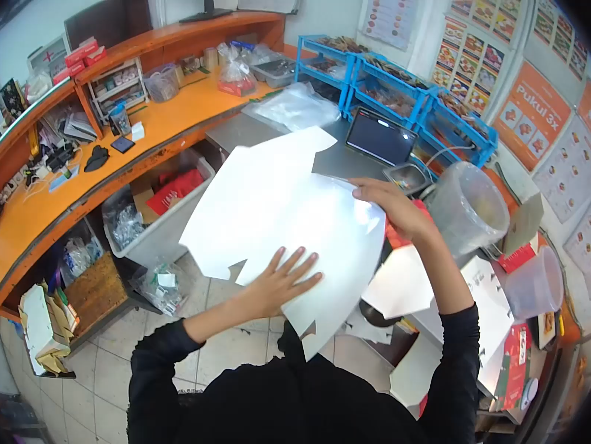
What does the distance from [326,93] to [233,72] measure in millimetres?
449

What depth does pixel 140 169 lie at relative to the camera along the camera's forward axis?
75.2cm

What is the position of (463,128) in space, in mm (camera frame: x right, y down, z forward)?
(583, -317, 573)

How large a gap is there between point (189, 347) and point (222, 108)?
0.937 metres

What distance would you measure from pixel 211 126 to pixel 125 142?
416mm

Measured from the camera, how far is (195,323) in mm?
298

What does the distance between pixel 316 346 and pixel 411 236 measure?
195 mm

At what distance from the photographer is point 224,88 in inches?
37.09

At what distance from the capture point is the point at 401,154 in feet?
2.512

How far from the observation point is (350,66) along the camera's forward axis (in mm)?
712

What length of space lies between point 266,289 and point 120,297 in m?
0.906

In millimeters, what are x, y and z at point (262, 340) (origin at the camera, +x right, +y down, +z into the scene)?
(-180, 679, 1166)

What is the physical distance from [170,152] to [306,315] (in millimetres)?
840

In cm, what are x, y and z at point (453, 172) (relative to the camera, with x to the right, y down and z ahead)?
(44.5, -13.7, 51.4)

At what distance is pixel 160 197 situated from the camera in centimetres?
103.3

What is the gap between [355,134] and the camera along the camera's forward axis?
79.8cm

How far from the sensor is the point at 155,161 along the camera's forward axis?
788 millimetres

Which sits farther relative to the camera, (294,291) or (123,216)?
(123,216)

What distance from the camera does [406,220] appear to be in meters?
0.250
